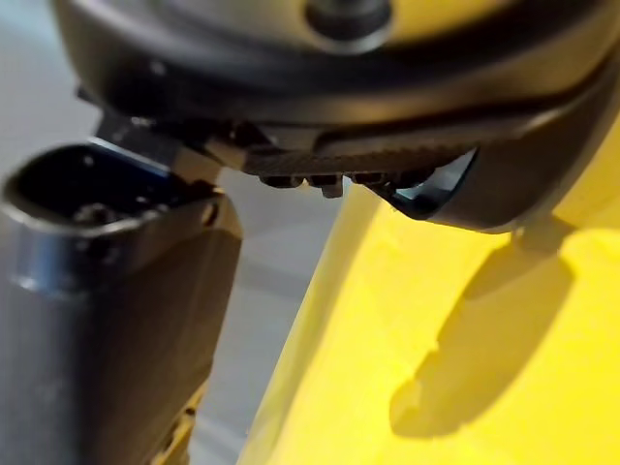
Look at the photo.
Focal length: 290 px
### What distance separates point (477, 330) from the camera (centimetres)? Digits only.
12.3

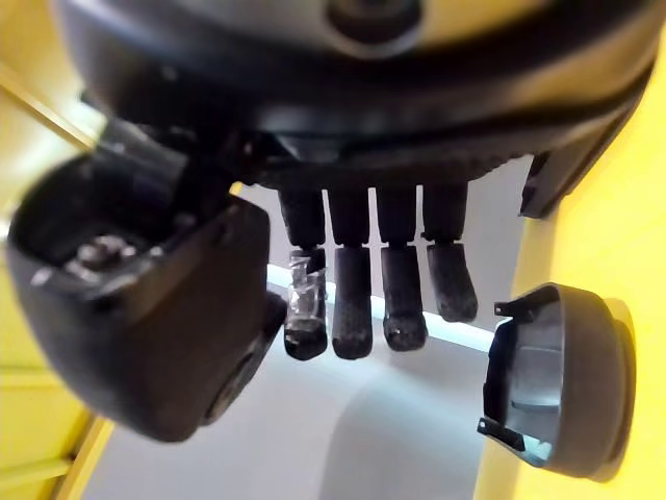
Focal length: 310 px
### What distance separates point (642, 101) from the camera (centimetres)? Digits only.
25.3

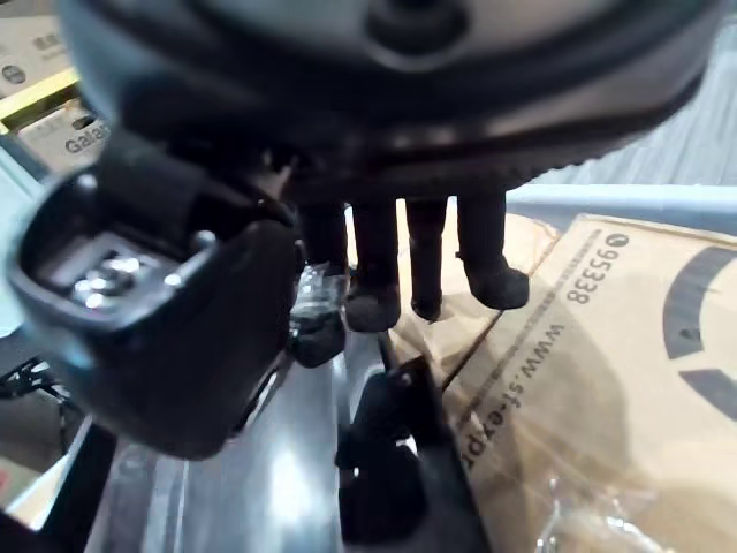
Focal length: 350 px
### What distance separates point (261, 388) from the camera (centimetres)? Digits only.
7.2

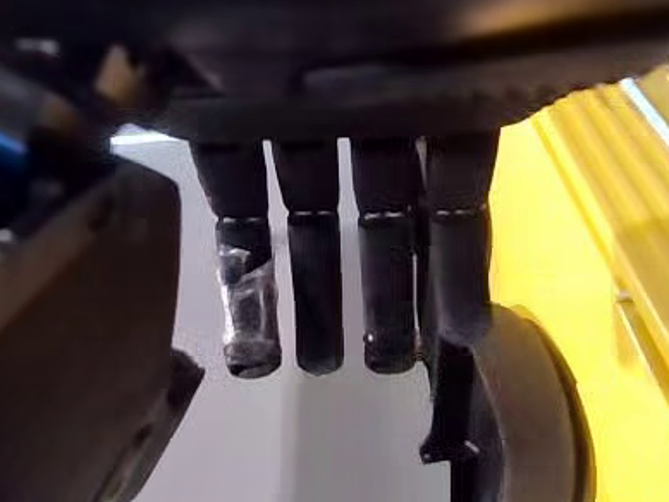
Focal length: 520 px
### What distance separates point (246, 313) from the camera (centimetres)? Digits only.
11.4

